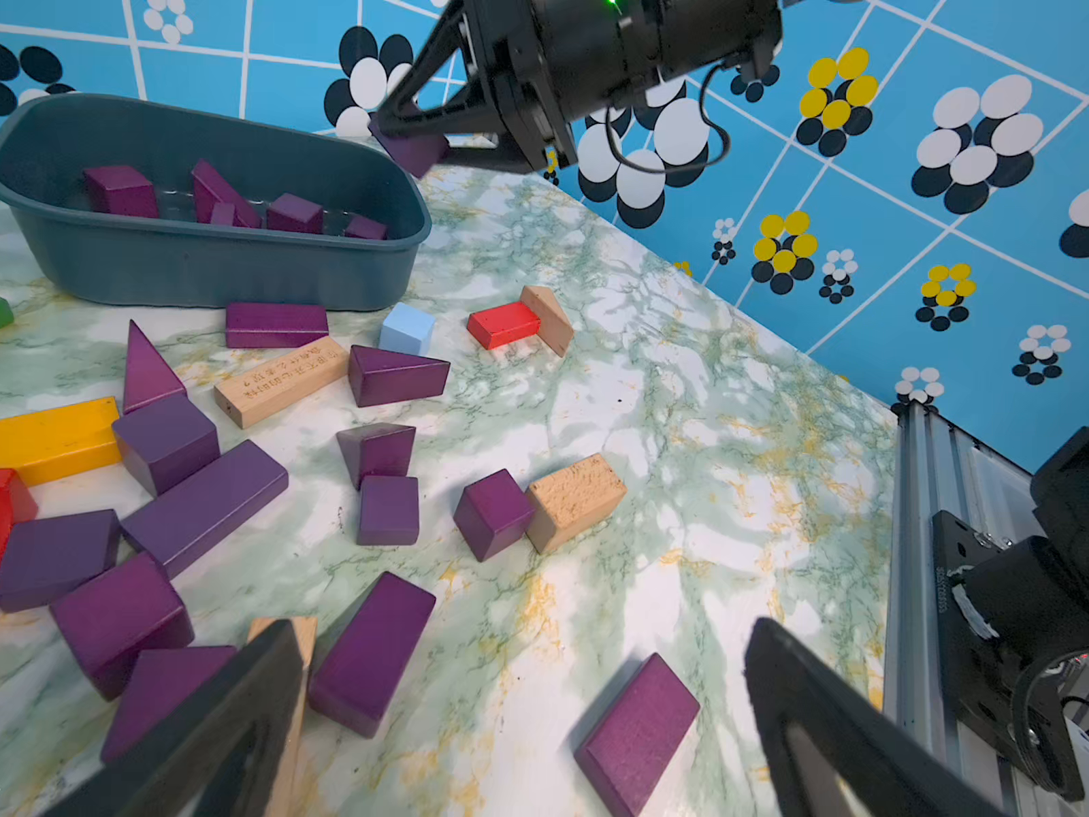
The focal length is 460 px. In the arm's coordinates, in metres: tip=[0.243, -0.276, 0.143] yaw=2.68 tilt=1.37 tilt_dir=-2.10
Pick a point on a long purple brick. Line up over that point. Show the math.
Long purple brick: pixel (373, 650)
Where the gripper would land: (408, 799)
Gap right in the image ≈ -0.025 m
Gap up in the image ≈ 0.039 m
Image right, in the arm's axes = (cos(yaw), sin(yaw)) = (cos(2.68), sin(2.68)) = (-0.895, 0.445)
Image up, in the arm's axes = (-sin(yaw), cos(yaw)) = (-0.445, -0.895)
Move = gap right × image right + gap up × image up = -0.025 × (-0.895, 0.445) + 0.039 × (-0.445, -0.895) = (0.005, -0.046) m
Goal = tip + move = (0.243, -0.276) + (0.005, -0.046) = (0.248, -0.322) m
Distance to move = √(0.005² + (-0.046)²) = 0.046 m
Lined up already (within 0.02 m)? 0.046 ≥ 0.02, so no
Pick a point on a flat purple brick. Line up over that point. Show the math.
Flat purple brick: pixel (638, 728)
Where the gripper would land: (408, 799)
Gap right in the image ≈ 0.095 m
Gap up in the image ≈ 0.026 m
Image right, in the arm's axes = (cos(yaw), sin(yaw)) = (cos(2.68), sin(2.68)) = (-0.895, 0.445)
Image up, in the arm's axes = (-sin(yaw), cos(yaw)) = (-0.445, -0.895)
Move = gap right × image right + gap up × image up = 0.095 × (-0.895, 0.445) + 0.026 × (-0.445, -0.895) = (-0.097, 0.019) m
Goal = tip + move = (0.243, -0.276) + (-0.097, 0.019) = (0.146, -0.257) m
Distance to move = √((-0.097)² + 0.019²) = 0.099 m
Lined up already (within 0.02 m)? 0.099 ≥ 0.02, so no
